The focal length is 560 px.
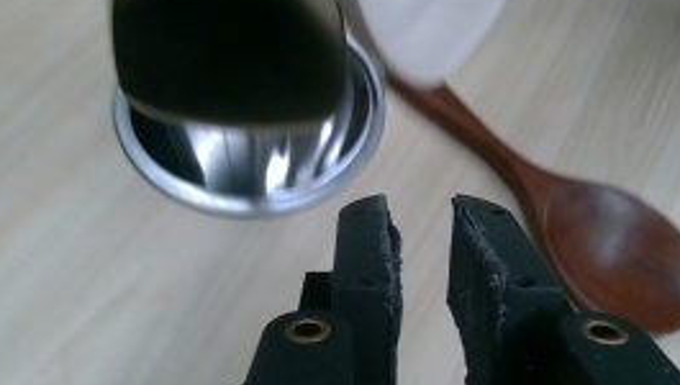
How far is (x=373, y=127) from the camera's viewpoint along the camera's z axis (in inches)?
12.45

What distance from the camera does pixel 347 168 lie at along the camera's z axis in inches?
11.87

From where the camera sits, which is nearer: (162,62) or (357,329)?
(357,329)

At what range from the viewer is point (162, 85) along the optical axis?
0.213 meters

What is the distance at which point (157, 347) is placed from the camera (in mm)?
252

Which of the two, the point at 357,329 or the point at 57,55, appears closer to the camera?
the point at 357,329

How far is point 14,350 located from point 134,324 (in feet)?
0.164

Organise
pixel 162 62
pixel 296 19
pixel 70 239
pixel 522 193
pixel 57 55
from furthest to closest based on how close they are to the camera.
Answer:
1. pixel 57 55
2. pixel 522 193
3. pixel 70 239
4. pixel 162 62
5. pixel 296 19

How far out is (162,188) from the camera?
287mm

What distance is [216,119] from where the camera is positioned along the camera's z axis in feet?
0.726

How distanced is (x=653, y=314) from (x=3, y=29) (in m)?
0.385

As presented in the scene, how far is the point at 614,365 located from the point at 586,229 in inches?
9.65

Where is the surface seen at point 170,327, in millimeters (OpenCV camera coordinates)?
(-77, 62, 257)

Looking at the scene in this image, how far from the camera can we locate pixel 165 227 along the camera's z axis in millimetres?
280

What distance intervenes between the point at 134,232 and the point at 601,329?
24.7 centimetres

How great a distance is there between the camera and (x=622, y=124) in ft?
1.107

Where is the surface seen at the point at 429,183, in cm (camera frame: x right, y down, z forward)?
(5.0, -0.5, 30.5)

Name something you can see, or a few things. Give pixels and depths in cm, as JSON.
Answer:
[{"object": "brown wooden spoon", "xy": [612, 247], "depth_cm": 28.3}, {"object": "metal spoon", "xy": [224, 26], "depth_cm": 19.0}]
